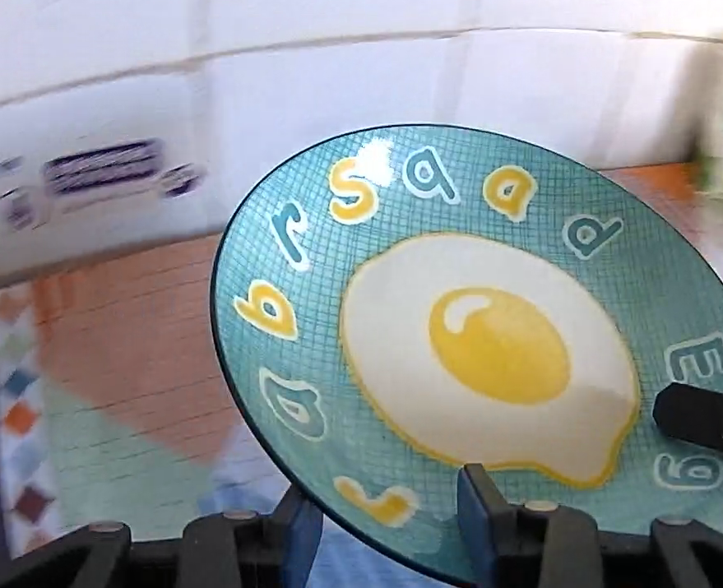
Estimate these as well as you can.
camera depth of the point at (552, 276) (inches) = 8.6
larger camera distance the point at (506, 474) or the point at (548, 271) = point at (548, 271)
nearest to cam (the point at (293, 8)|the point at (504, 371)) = point at (504, 371)
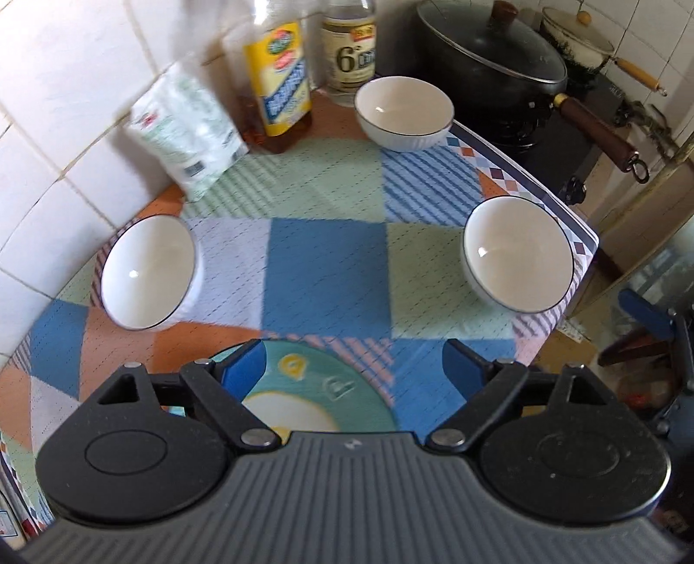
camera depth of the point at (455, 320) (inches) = 11.9
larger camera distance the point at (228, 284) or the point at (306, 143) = point at (306, 143)
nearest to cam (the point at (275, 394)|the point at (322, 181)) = point at (275, 394)
